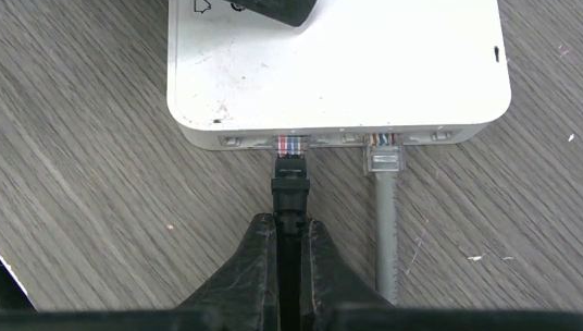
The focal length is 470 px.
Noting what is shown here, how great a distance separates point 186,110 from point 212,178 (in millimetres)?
30

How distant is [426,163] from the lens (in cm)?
15.8

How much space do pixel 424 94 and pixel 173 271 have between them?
9.4 cm

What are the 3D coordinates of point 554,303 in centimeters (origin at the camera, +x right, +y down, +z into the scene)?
(8.5, 4.5, 14.9)

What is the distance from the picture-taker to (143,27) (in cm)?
16.7

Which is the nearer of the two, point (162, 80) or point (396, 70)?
point (396, 70)

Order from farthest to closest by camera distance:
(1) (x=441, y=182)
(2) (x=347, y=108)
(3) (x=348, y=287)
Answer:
(1) (x=441, y=182) → (2) (x=347, y=108) → (3) (x=348, y=287)

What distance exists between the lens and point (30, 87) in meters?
0.161

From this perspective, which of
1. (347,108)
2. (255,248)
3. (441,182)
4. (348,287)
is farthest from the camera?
(441,182)

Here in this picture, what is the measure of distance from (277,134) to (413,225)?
0.055 meters

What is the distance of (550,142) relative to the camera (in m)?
0.161

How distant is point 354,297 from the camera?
8.3 centimetres

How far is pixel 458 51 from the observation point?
0.142 m

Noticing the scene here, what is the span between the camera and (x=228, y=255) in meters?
0.150

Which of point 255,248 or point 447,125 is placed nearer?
point 255,248

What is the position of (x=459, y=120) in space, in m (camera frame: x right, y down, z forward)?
(0.050, -0.013, 0.137)

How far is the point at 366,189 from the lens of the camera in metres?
0.156

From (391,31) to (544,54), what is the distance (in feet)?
0.221

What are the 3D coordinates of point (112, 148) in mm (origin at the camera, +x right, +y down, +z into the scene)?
(-59, -6, 157)

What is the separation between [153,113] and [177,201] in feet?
0.103

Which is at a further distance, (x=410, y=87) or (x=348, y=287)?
(x=410, y=87)

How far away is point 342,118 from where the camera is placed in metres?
0.135

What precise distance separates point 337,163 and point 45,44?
0.358 ft
